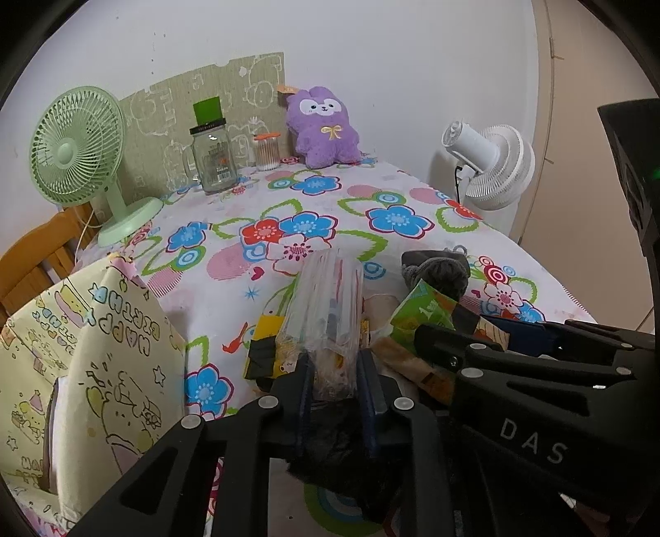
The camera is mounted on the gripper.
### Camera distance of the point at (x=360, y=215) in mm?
309 millimeters

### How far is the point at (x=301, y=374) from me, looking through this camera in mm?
95 millimeters

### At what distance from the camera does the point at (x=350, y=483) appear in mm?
88 millimeters

